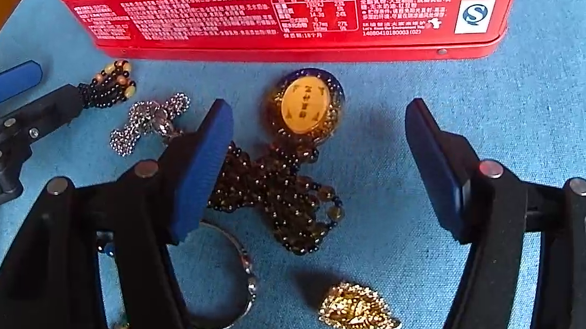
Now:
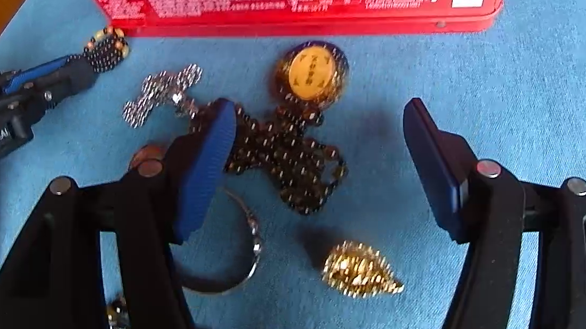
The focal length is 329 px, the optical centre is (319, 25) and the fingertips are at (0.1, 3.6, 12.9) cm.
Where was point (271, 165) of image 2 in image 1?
[264, 205]
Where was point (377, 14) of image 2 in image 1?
[375, 42]
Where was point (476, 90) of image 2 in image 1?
[478, 122]
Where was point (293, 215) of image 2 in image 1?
[287, 256]
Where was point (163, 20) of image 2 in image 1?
[150, 43]
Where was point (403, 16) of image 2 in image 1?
[403, 44]
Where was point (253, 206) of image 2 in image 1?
[246, 245]
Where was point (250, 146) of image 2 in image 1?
[241, 185]
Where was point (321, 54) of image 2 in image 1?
[315, 84]
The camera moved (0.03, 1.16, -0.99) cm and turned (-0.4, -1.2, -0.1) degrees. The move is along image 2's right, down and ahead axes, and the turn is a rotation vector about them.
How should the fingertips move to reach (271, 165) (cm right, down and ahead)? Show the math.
Same point in image 1: (264, 205)
Lens distortion: too large to triangulate
Estimated depth ≈ 12.1 cm
Right of the camera ≈ -1.9 cm
Down from the camera ≈ 5.6 cm
Offset = (right, down, depth) - fingertips = (-1.9, 5.6, 12.1) - (0.1, 3.6, 12.9) = (-2.0, 2.0, -0.8) cm
Would the fingertips close on that exact spot? maybe
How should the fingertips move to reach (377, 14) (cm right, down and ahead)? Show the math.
Same point in image 1: (375, 42)
Lens distortion: small
Without the rotation = (375, 42) rotated by (0.4, 1.2, 0.1) degrees = (382, 40)
Parallax in y = 40 - 14 = 26 px
Pixels from centre = 40 - 25 = 15 px
Depth = (focal length · move down - pixels from centre · move ahead) / parallax = (329 · 1.16 - 15 · (-0.99)) / 26 = (381.64 - (-14.85)) / 26 = 396.49 / 26 = 15.2 cm
Right of the camera = (x - centre x) · depth / focal length = (377 - 319) · 15.2 / 329 = 2.7 cm
Down from the camera = (y - centre y) · depth / focal length = (14 - 25) · 15.2 / 329 = -0.5 cm
Offset = (right, down, depth) - fingertips = (2.7, -0.5, 15.2) - (0.1, 3.6, 12.9) = (2.6, -4.1, 2.3) cm
Would the fingertips close on that exact spot? no
